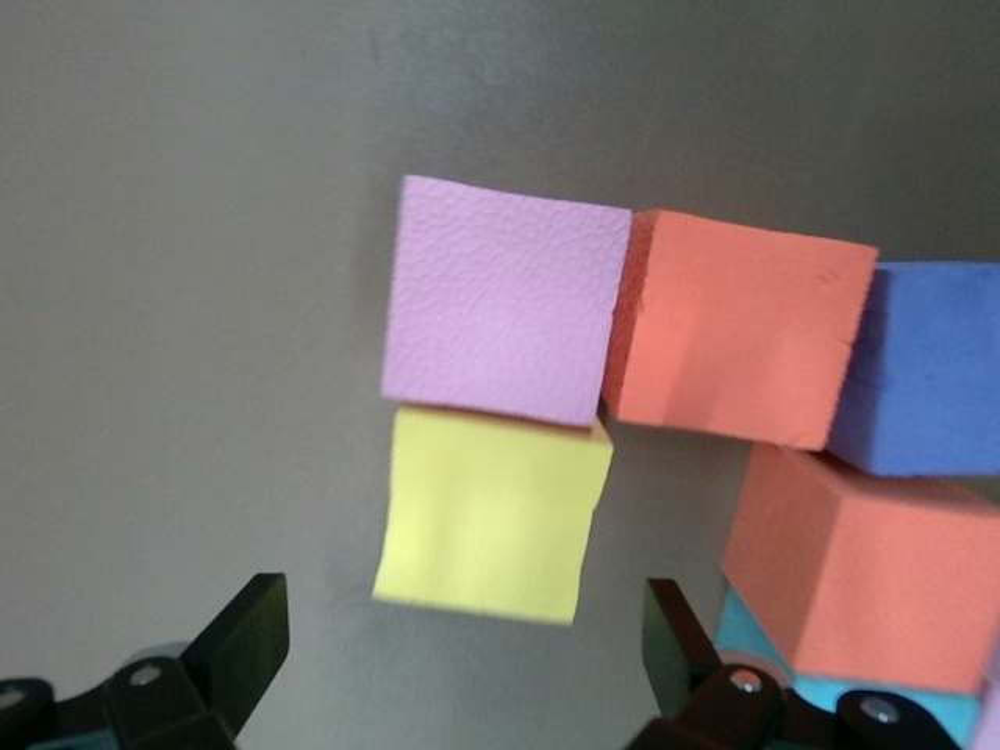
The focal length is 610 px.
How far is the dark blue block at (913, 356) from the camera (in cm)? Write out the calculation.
True size ≈ 6.1 cm
Edge pixels: (913, 263), (913, 475)
Size in the image = 475 - 263 = 212 px
Distance = focal length · true size / size in the image = 610 · 6.1 / 212 = 17.6 cm
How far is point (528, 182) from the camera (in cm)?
21.4
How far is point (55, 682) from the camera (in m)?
0.261
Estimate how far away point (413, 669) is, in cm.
26.0
